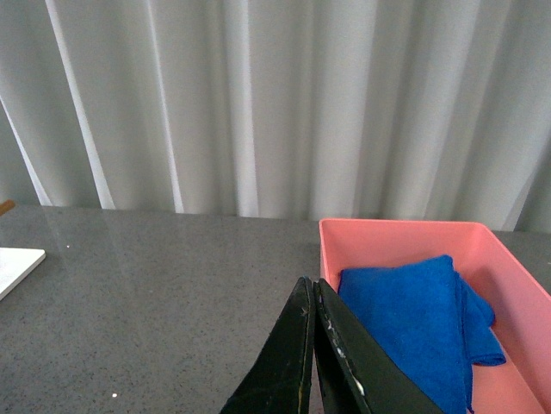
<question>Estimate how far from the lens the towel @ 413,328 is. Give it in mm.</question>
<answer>396 mm</answer>
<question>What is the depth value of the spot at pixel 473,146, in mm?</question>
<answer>636 mm</answer>
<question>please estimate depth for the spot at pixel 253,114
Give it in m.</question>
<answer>0.600 m</answer>
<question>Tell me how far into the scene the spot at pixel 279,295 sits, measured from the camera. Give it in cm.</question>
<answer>52.0 cm</answer>
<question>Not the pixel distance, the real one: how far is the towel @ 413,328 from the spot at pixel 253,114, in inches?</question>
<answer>16.4 in</answer>
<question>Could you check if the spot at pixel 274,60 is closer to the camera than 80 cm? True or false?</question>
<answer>true</answer>
